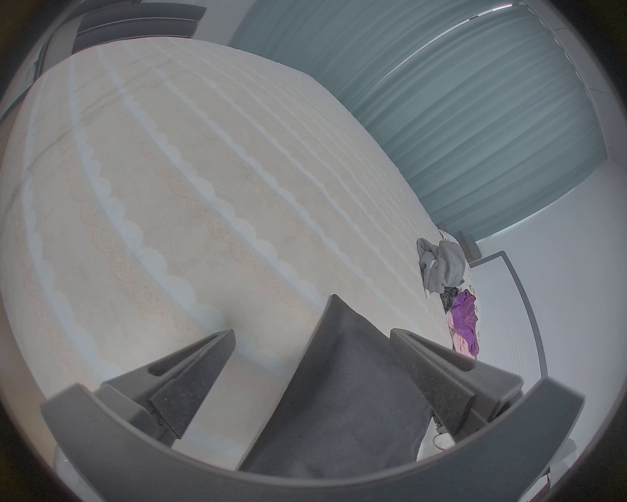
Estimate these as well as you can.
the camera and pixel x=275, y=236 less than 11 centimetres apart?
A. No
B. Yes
A. No
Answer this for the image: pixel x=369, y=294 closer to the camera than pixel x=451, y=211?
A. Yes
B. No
A. Yes
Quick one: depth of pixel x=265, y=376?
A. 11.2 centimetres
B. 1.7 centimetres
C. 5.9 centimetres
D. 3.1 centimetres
A. 11.2 centimetres
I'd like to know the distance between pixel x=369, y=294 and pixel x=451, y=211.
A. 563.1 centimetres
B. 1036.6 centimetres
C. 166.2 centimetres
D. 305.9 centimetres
C. 166.2 centimetres
